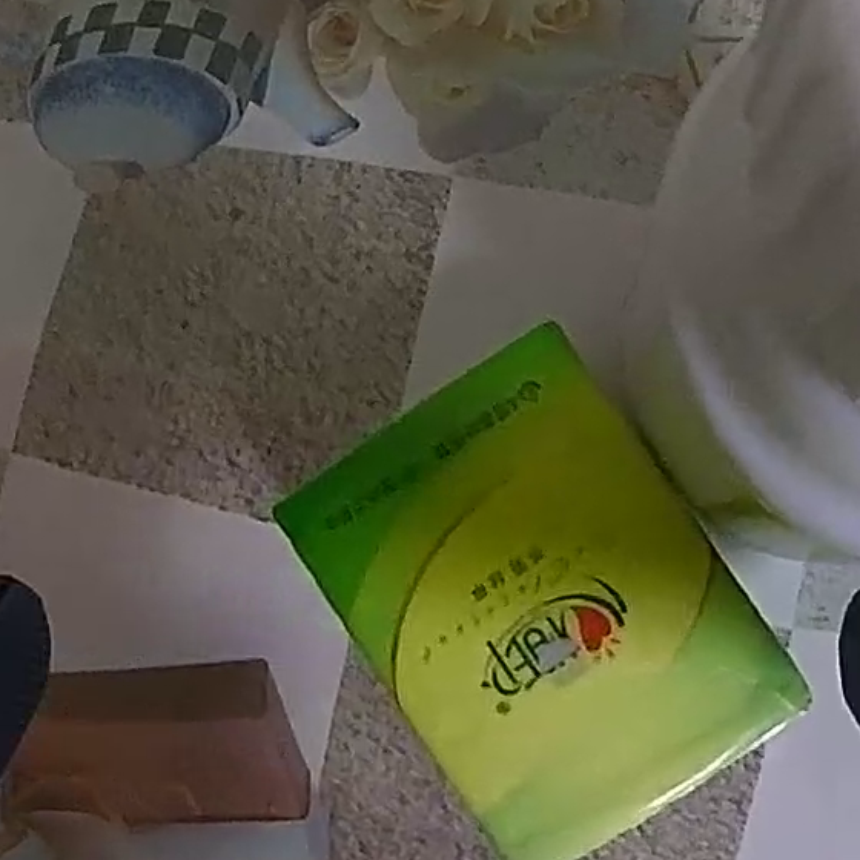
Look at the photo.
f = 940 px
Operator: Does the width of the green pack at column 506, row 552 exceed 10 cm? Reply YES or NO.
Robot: NO
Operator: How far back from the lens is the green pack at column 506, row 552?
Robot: The green pack at column 506, row 552 sits about 11.6 cm away.
